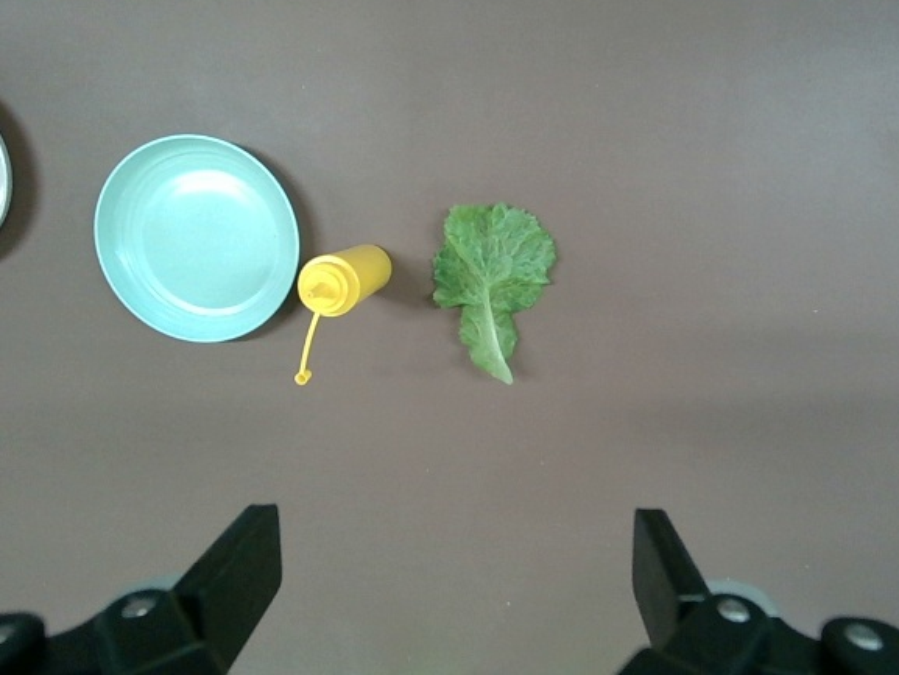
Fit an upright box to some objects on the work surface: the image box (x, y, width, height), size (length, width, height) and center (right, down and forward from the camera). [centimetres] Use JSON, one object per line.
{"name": "yellow squeeze bottle", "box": [294, 245, 97, 140], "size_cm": [9.3, 4.6, 15.4], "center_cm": [-8.1, -3.3, 53.6]}
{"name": "green lettuce leaf", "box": [433, 204, 123, 179], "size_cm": [15.2, 10.8, 3.8], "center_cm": [3.5, -5.1, 57.8]}
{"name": "turquoise plate", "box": [95, 134, 204, 209], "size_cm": [19.3, 19.3, 2.2], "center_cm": [-24.1, -9.5, 60.7]}

